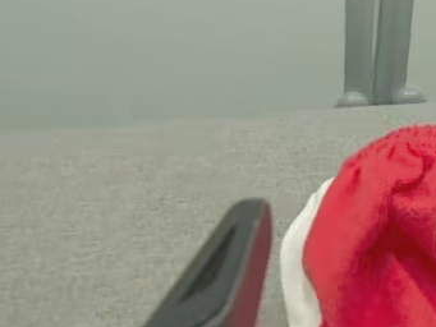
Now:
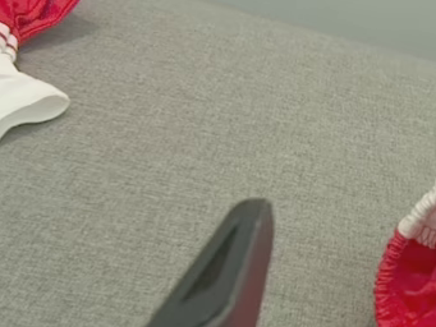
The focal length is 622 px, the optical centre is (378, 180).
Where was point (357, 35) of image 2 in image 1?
[209, 90]
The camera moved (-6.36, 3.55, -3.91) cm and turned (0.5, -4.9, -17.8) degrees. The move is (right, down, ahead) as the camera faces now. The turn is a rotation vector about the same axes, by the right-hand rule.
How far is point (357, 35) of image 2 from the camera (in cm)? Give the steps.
Match in image 1: (209, 90)
Lens distortion: small
With the camera's turn undone = (209, 90) rotated by (-0.5, 4.9, 17.8) degrees = (298, 59)
Shift in x = 298 - 357 = -59 px
Pixels from centre = 298 - 378 = -80 px
Depth = (focal length * move right - pixels from centre * move ahead) / shift = (622 * (-6.36) - (-80) * (-3.91)) / (-59) = (-3955.92 - 312.8) / (-59) = -4268.72 / (-59) = 72.4 cm
